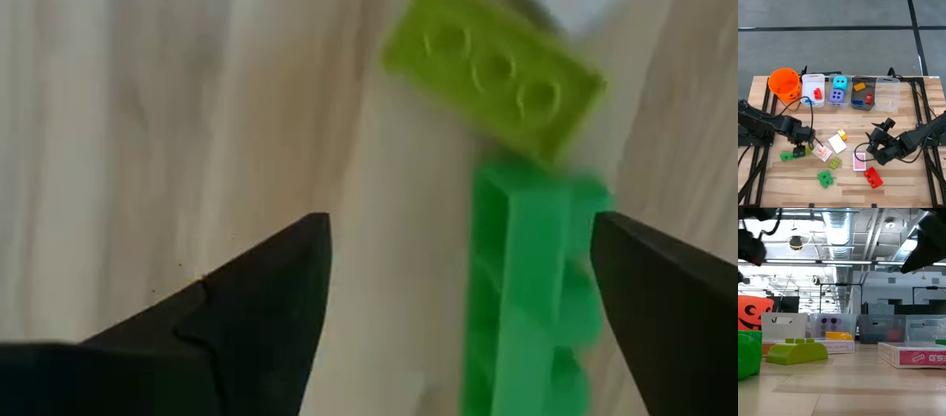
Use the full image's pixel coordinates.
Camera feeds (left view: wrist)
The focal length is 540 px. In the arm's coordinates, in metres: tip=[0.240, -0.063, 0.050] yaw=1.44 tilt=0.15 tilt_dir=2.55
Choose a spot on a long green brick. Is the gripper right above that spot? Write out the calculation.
Long green brick: pixel (526, 289)
Spot straight below the gripper: (440, 162)
Error right in the picture: about 0.022 m
Error up in the picture: about -0.031 m
Picture right, in the arm's axes = (cos(yaw), sin(yaw)) = (cos(1.44), sin(1.44)) = (0.130, 0.991)
Picture up, in the arm's axes = (-sin(yaw), cos(yaw)) = (-0.991, 0.130)
Move = error right * picture right + error up * picture up = 0.022 * (0.130, 0.991) + (-0.031) * (-0.991, 0.130) = (0.034, 0.018) m
Goal = tip + move = (0.240, -0.063) + (0.034, 0.018) = (0.274, -0.045) m
Length of the move = sqrt(0.034^2 + 0.018^2) = 0.038 m
Lined up (within 0.02 m)? 0.038 >= 0.02, so no
